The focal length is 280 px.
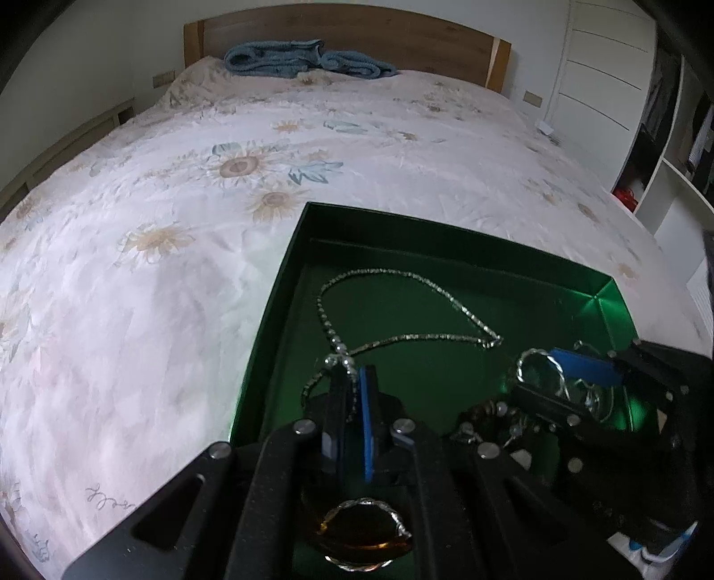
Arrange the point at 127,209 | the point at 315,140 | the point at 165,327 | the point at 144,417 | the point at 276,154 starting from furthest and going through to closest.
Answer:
1. the point at 315,140
2. the point at 276,154
3. the point at 127,209
4. the point at 165,327
5. the point at 144,417

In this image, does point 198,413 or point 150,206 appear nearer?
point 198,413

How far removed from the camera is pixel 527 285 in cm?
19.8

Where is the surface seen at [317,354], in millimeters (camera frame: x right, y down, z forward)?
(-20, 29, 147)

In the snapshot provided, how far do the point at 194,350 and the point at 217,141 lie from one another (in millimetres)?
397

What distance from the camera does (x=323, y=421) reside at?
84 millimetres

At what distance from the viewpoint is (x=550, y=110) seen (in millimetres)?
1202

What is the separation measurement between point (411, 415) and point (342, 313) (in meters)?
0.072

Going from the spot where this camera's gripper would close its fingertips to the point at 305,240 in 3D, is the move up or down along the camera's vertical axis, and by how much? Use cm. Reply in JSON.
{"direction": "up", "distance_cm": 7.4}

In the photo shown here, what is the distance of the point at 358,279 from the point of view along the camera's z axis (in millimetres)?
184

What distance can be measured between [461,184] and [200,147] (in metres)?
0.401

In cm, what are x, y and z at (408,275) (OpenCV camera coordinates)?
(3.8, -1.8, 18.9)

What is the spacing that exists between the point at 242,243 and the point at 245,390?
134 mm

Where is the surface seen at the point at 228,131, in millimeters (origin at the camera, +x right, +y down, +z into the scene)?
(-232, -314, 400)

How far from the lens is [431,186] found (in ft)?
0.946

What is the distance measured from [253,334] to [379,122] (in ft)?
1.651

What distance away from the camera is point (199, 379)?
0.419ft

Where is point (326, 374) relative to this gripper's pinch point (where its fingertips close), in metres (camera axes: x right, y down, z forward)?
(-0.014, 0.003, 0.006)

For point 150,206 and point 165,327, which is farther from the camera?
point 150,206

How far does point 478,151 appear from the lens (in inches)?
16.61

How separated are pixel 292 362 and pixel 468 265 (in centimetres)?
14.8

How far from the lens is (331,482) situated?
66 mm

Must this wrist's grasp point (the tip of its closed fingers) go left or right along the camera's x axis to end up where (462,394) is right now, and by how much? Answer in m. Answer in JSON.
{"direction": "right", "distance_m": 0.061}

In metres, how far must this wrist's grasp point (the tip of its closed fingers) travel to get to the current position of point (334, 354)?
0.018

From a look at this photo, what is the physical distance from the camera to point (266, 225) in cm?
21.5

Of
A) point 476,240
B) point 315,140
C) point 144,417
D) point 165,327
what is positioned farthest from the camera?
point 315,140

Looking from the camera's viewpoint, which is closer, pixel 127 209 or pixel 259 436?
pixel 259 436
